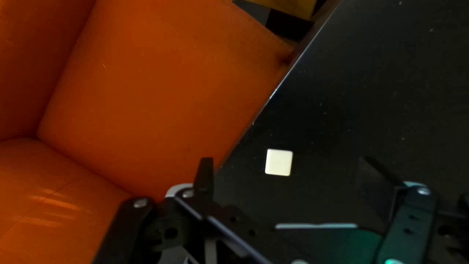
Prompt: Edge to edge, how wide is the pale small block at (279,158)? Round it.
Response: about 2 centimeters

